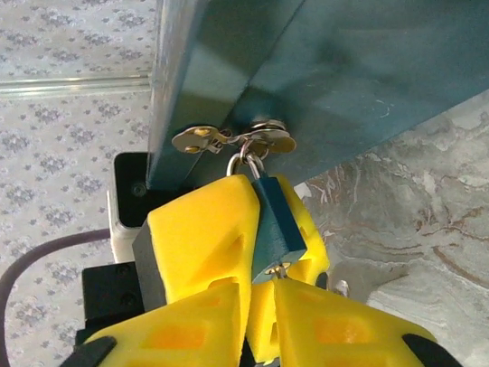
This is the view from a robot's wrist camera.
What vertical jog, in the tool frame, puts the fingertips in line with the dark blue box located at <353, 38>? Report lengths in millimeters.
65 up
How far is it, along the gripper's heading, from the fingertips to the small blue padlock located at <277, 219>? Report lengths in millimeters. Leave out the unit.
13
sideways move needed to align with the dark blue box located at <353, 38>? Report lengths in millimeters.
17 to the right
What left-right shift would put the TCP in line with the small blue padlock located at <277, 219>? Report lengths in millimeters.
5 to the right
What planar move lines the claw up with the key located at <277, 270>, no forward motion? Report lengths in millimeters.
6 to the right, 1 up
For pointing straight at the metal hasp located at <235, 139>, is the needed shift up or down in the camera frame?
up
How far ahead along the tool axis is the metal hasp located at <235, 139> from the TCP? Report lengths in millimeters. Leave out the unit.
32
